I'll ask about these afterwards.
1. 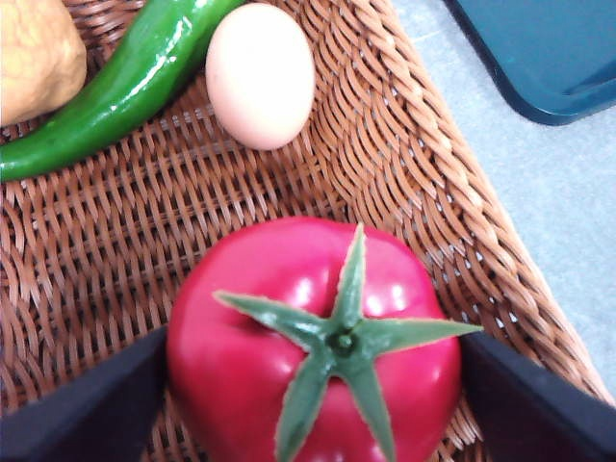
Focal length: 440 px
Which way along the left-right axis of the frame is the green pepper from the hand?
Left
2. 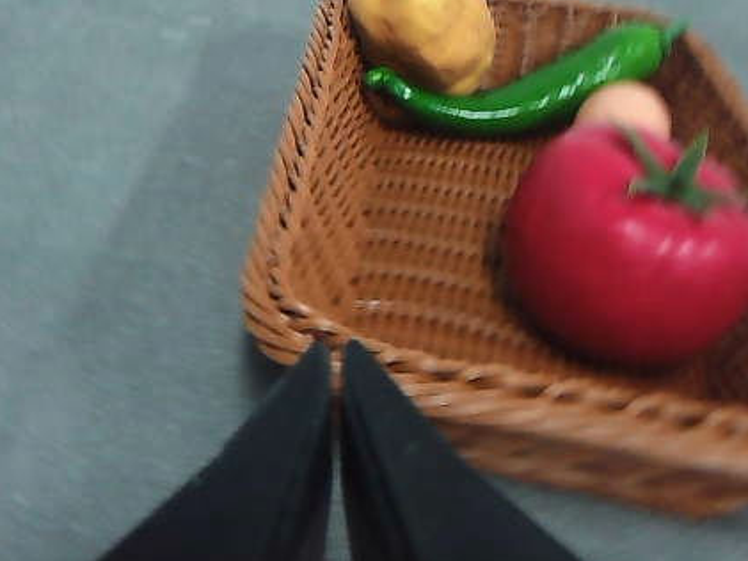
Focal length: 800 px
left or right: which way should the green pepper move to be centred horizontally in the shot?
Left
